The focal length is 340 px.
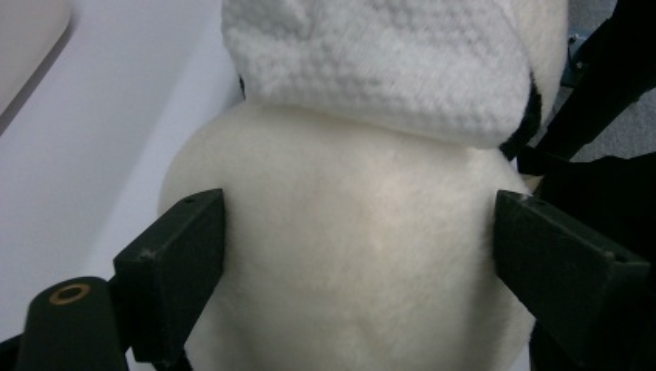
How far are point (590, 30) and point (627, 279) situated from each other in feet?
5.494

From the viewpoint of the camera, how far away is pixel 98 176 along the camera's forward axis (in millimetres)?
197

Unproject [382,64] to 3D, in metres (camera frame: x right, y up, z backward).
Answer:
(0.015, 0.032, -0.089)

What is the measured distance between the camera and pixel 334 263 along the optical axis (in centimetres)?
7.7

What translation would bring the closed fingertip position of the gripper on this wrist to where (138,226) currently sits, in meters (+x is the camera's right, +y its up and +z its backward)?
(-0.116, -0.015, -0.074)

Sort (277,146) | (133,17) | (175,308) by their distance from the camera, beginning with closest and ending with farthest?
(175,308) < (277,146) < (133,17)

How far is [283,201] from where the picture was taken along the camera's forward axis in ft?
0.268

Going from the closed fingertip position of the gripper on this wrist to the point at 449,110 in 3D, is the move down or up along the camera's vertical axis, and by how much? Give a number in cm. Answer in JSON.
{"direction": "up", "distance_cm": 2.6}

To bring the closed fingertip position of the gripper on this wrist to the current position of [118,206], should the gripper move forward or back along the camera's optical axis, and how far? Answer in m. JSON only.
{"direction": "forward", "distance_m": 0.078}

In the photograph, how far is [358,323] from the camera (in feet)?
0.249

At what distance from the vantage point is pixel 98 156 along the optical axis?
0.202 meters

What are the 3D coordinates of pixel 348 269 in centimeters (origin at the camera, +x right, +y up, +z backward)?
(0.5, -1.9, -7.6)

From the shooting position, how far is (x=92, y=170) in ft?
0.651

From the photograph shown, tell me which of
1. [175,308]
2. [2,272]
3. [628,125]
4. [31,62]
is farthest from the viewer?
[628,125]

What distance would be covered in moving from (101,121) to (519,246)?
238mm

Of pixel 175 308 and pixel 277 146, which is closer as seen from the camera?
pixel 175 308

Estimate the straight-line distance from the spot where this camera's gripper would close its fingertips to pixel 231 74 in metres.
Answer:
0.166

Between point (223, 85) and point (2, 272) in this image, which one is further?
point (223, 85)

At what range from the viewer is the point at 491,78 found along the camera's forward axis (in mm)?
90

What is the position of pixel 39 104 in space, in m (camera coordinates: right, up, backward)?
(-0.185, 0.052, -0.213)

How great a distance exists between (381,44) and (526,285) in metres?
0.069

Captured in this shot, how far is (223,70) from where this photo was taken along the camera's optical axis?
0.234 m

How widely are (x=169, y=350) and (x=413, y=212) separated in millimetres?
58

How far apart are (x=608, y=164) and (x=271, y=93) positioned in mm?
392

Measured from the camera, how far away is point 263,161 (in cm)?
8.5

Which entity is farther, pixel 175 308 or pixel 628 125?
pixel 628 125

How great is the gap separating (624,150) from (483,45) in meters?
1.347
